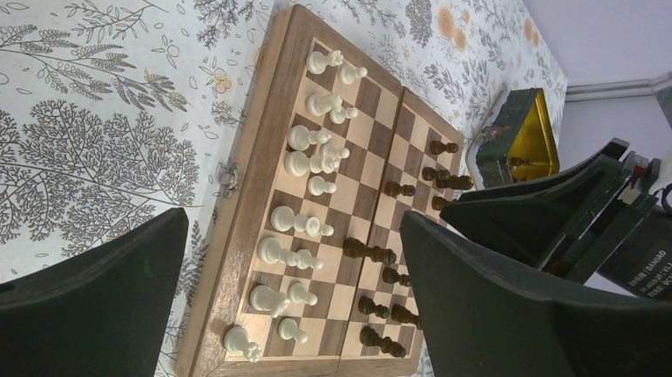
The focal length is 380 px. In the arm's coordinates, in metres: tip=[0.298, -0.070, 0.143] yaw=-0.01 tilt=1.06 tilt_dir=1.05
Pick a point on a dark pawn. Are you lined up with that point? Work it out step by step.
Dark pawn: pixel (369, 337)
Where the gripper would land, going straight down: (164, 196)
Gap right in the picture ~ 0.183 m
Gap up in the picture ~ -0.141 m
Picture right, in the arm's axes = (cos(yaw), sin(yaw)) = (cos(-0.01), sin(-0.01)) = (1.000, -0.010)
Picture up, in the arm's axes = (-sin(yaw), cos(yaw)) = (0.010, 1.000)
Move = gap right * picture right + gap up * picture up = 0.183 * (1.000, -0.010) + (-0.141) * (0.010, 1.000) = (0.182, -0.143) m
New position = tip + move = (0.298, -0.070) + (0.182, -0.143) = (0.480, -0.213) m
Length of the move = sqrt(0.182**2 + (-0.143)**2) = 0.231 m
Lined up (within 0.02 m)? 0.231 >= 0.02, so no
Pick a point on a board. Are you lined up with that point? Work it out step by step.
Board: pixel (235, 271)
Where the gripper would land, going straight down: (164, 196)
Gap right in the picture ~ 0.042 m
Gap up in the picture ~ -0.054 m
Picture right, in the arm's axes = (cos(yaw), sin(yaw)) = (cos(-0.01), sin(-0.01)) = (1.000, -0.010)
Picture up, in the arm's axes = (-sin(yaw), cos(yaw)) = (0.010, 1.000)
Move = gap right * picture right + gap up * picture up = 0.042 * (1.000, -0.010) + (-0.054) * (0.010, 1.000) = (0.041, -0.054) m
New position = tip + move = (0.298, -0.070) + (0.041, -0.054) = (0.339, -0.124) m
Length of the move = sqrt(0.041**2 + (-0.054)**2) = 0.068 m
Lined up (within 0.02 m)? 0.068 >= 0.02, so no
